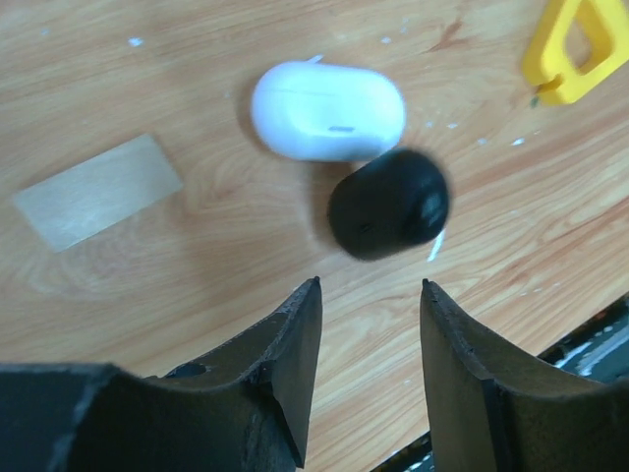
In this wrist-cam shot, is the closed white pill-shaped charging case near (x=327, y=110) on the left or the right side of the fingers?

Left.

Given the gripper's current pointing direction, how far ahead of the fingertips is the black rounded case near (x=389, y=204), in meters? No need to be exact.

0.03 m more.

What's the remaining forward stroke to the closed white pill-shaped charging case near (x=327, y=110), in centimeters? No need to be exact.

Looks like 7 cm.

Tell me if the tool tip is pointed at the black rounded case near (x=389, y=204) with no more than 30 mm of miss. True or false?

True

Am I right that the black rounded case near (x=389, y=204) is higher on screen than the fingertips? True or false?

True.

